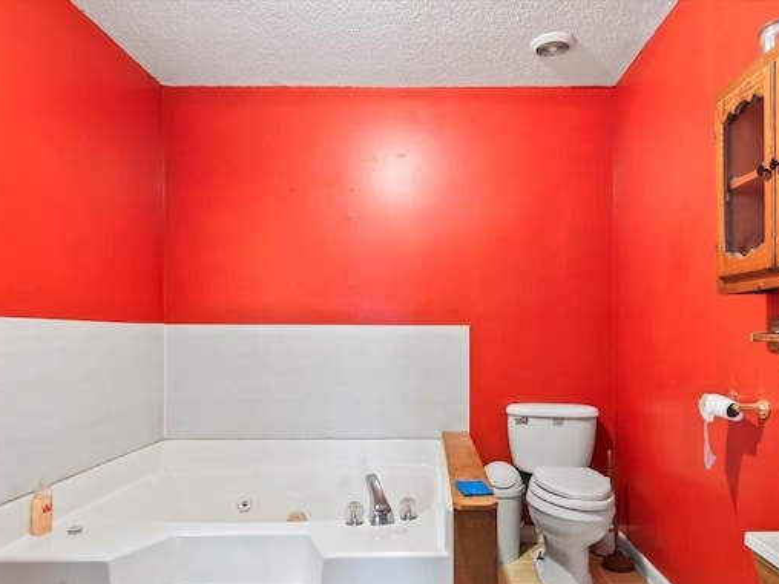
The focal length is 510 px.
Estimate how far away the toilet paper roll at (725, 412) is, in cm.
162.7
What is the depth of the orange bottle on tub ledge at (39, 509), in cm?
176.2
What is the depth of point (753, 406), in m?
1.54
